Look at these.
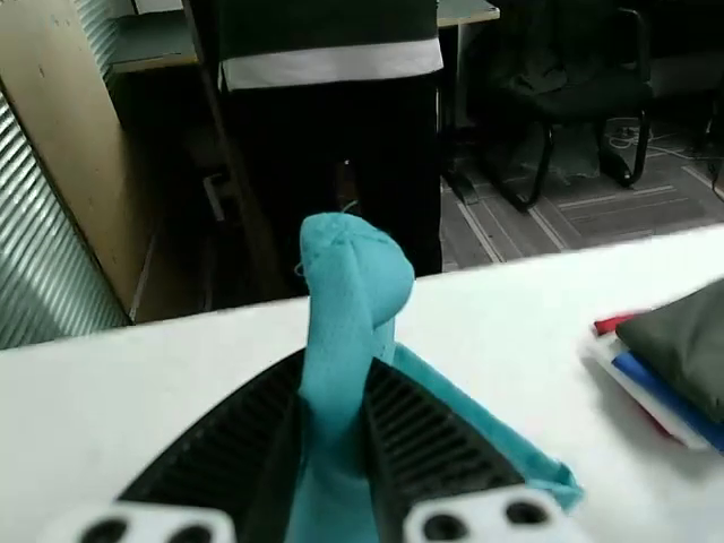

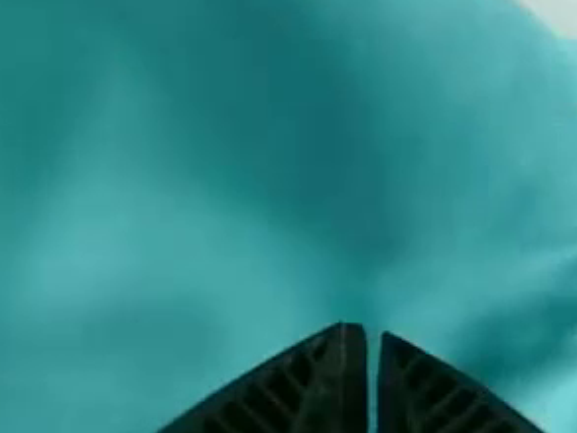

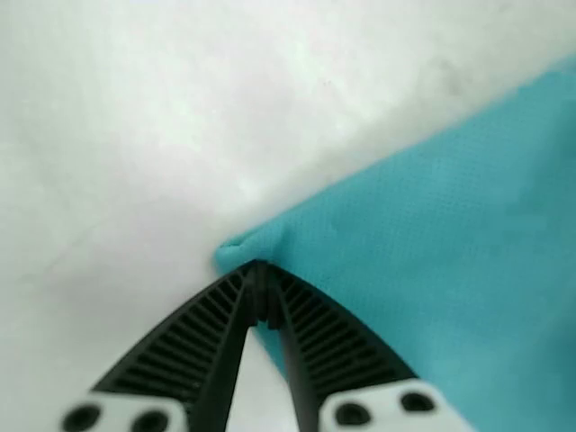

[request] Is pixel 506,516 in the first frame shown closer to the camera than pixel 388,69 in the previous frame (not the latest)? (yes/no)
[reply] Yes
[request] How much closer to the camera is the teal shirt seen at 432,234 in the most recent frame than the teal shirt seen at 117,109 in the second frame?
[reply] 0.034 meters
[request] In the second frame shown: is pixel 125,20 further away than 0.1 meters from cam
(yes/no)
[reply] Yes
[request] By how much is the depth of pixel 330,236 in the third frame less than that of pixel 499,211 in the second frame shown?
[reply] 0.026 meters
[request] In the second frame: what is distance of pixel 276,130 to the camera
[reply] About 0.147 meters
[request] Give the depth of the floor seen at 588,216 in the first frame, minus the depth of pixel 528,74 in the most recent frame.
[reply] 1.728 meters
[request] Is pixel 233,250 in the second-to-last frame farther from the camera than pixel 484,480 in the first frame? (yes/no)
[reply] Yes
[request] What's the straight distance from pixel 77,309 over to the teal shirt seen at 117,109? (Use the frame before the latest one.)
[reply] About 0.035 meters
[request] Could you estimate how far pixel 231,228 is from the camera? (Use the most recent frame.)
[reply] About 0.124 meters
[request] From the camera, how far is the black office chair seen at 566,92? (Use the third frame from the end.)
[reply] About 1.845 meters
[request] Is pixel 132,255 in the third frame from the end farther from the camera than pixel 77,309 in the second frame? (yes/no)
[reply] Yes
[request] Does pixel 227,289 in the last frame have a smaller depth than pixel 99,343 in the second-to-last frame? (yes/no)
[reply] Yes
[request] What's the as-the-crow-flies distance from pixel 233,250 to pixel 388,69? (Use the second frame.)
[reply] About 0.040 meters
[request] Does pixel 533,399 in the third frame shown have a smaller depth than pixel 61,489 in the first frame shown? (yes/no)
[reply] Yes
